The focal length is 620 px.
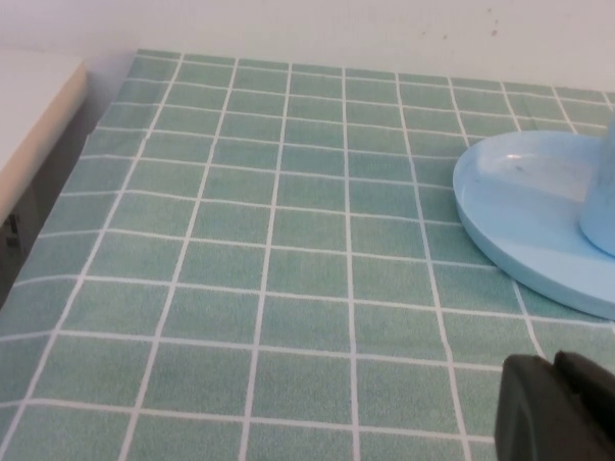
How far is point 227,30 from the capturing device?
1.877ft

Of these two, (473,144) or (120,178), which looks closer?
(120,178)

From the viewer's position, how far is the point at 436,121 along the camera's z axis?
522 mm

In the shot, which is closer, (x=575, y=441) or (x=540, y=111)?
(x=575, y=441)

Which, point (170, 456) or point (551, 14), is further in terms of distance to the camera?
point (551, 14)

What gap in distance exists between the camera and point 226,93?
528mm

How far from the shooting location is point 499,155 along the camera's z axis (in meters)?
0.46

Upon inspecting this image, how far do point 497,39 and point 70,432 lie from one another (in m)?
0.49

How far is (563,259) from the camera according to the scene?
1.240ft

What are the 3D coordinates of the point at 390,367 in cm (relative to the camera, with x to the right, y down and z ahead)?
(4.1, 6.7, 30.3)

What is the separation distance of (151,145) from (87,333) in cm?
18.3

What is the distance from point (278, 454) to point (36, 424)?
103 mm

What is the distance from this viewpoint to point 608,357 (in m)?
0.32

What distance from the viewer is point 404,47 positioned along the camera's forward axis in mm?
581

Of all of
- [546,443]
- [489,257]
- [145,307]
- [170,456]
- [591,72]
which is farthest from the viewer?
[591,72]

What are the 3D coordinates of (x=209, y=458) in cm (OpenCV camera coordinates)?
(-4.0, 9.4, 25.7)

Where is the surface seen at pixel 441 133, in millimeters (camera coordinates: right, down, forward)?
(109, -79, 507)

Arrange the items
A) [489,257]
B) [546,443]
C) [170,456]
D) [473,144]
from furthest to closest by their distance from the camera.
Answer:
[473,144] > [489,257] > [170,456] > [546,443]

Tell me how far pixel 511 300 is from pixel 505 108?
258mm

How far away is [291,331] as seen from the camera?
12.47 inches

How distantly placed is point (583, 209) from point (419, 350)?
0.17 meters

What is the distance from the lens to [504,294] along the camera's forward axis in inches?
13.98

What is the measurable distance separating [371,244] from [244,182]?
0.334 feet
